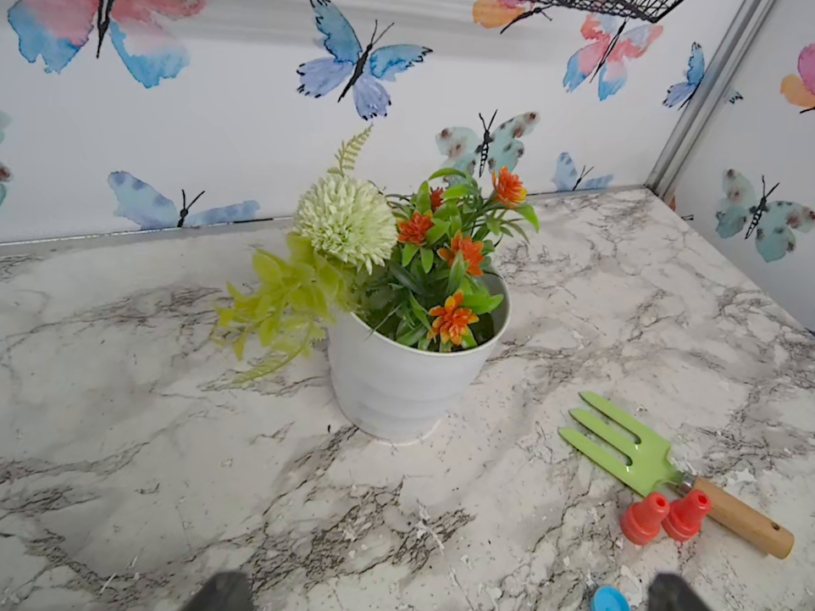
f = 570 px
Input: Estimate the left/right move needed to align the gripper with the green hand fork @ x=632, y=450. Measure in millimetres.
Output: 165 mm right.
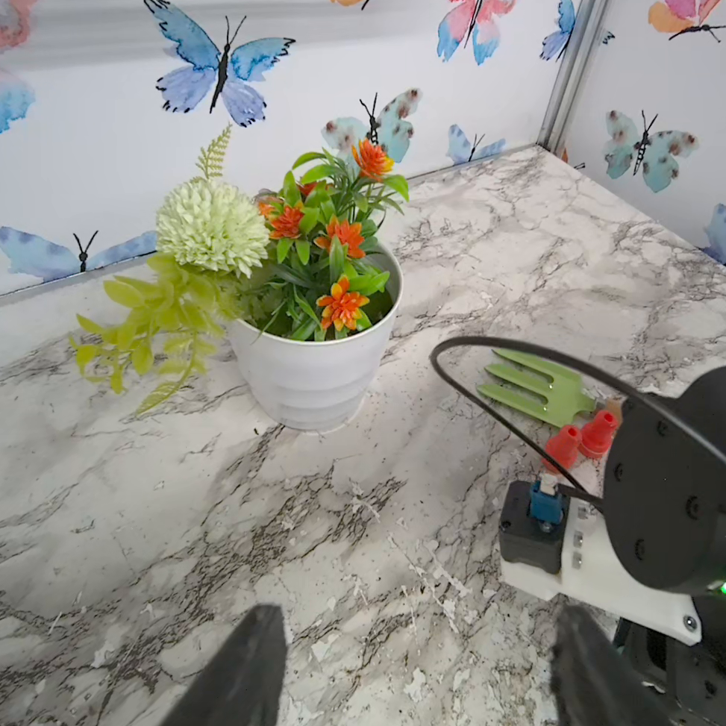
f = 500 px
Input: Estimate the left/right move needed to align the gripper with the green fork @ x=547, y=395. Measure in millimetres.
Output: 125 mm right.
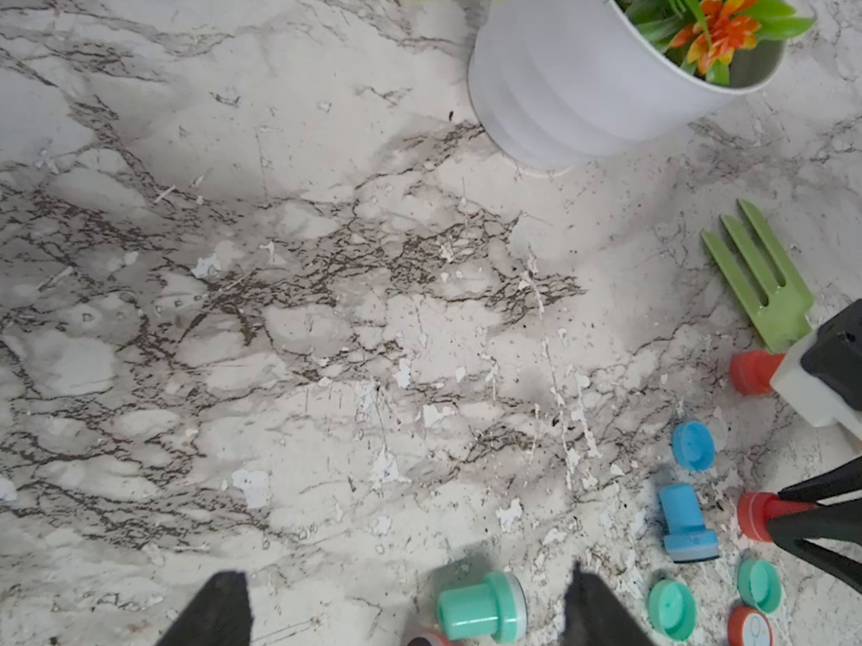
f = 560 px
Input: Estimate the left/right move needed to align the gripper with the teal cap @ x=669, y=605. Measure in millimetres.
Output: 143 mm right.
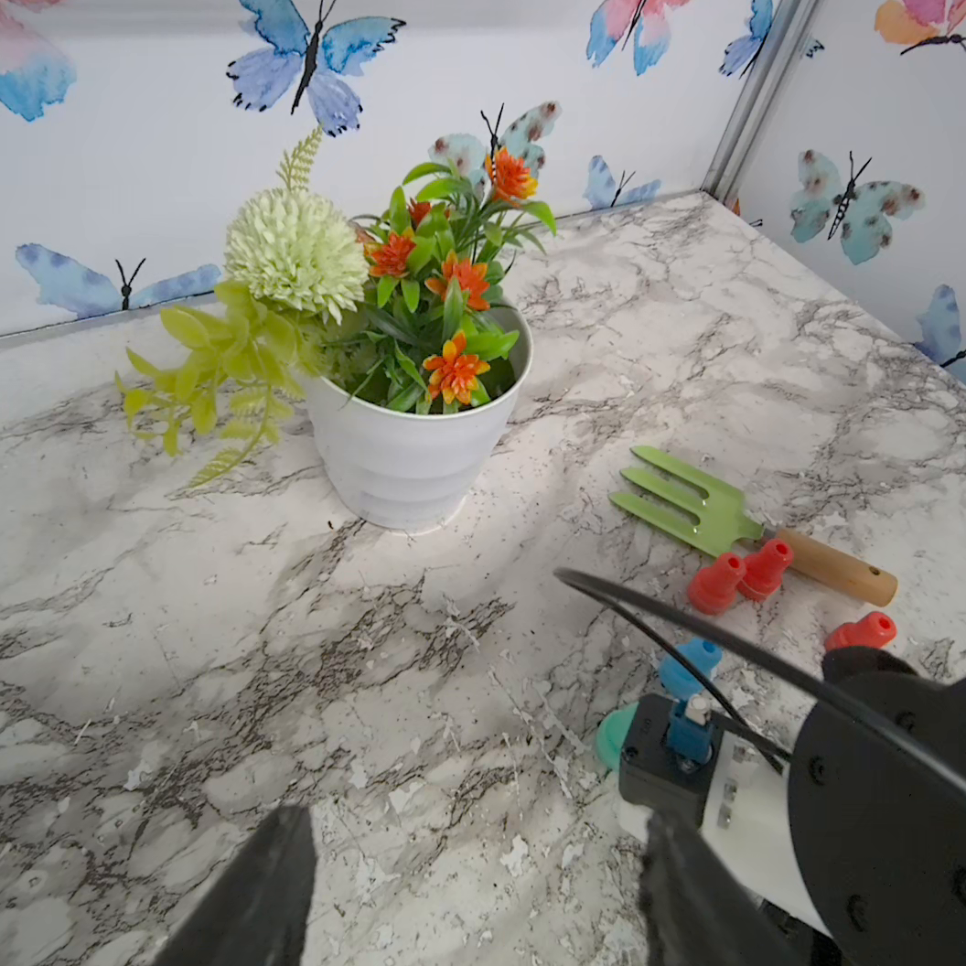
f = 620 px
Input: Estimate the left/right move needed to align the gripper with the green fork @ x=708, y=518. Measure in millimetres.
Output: 170 mm right.
